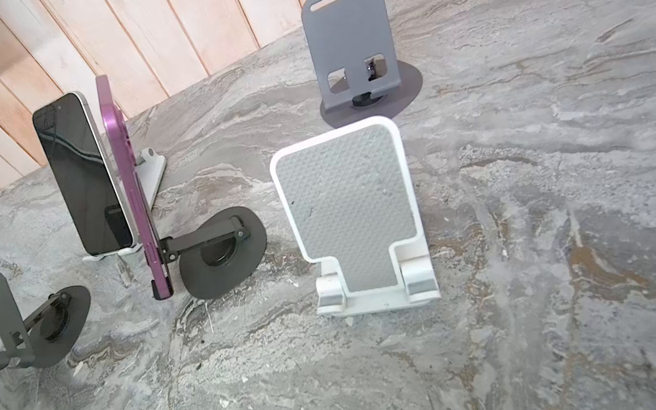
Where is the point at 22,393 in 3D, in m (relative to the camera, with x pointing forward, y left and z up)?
(0.288, 0.280, -0.165)

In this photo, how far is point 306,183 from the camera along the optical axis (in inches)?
8.28

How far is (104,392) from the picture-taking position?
0.866ft

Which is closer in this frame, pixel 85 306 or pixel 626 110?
pixel 626 110

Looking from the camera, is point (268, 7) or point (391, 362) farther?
point (268, 7)

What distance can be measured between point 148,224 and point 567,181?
24.9 cm

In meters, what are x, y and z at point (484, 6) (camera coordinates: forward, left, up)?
(0.389, -0.126, 0.159)

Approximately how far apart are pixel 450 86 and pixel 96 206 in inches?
12.82

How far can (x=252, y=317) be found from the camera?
26.7 cm

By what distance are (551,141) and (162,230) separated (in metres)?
0.312

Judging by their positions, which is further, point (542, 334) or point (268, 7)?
point (268, 7)

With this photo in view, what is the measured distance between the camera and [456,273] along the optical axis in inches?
9.78

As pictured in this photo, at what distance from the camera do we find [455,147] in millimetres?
304

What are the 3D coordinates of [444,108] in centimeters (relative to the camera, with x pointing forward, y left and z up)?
(33.1, -8.2, 6.8)

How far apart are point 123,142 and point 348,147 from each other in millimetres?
121

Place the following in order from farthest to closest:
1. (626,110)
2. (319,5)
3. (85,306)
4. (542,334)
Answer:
(85,306) > (319,5) > (626,110) > (542,334)

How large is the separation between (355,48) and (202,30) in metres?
0.264

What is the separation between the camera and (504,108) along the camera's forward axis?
312 millimetres

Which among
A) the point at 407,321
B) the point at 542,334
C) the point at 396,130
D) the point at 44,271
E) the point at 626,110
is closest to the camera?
the point at 396,130

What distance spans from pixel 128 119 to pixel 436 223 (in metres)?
0.476

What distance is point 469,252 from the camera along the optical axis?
25.4 cm

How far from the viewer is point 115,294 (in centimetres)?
32.6

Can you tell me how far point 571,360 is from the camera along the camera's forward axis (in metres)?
0.208
